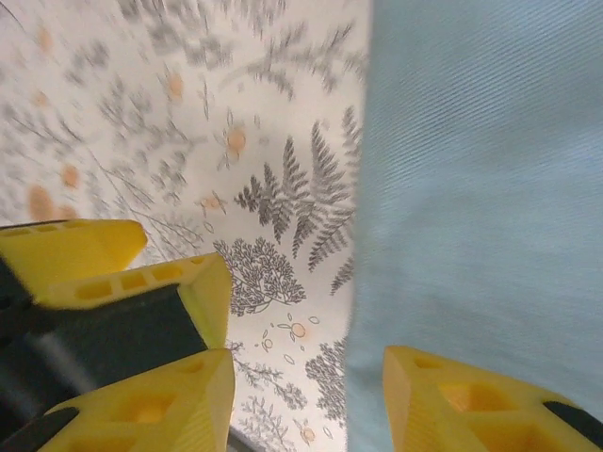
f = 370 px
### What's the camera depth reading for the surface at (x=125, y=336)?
0.099 meters.

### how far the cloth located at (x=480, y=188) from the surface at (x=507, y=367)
0.087 meters.

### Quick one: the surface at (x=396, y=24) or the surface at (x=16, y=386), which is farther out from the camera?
The surface at (x=396, y=24).

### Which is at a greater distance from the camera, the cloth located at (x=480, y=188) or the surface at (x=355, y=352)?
The surface at (x=355, y=352).

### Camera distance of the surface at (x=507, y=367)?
0.174 meters.

